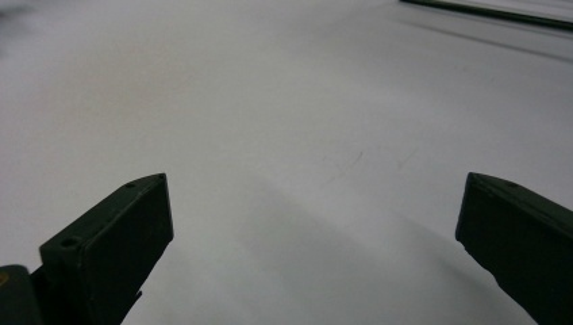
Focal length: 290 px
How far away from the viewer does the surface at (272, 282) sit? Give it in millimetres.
Close to 114 millimetres.

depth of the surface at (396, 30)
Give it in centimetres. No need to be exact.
Estimated at 19 centimetres.

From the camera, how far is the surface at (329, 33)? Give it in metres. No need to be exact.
About 0.20 metres.

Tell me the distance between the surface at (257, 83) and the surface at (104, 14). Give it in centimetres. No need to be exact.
About 23 centimetres.

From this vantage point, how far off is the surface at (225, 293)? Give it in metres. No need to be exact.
Depth: 0.11 metres.

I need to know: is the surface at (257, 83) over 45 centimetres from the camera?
nope

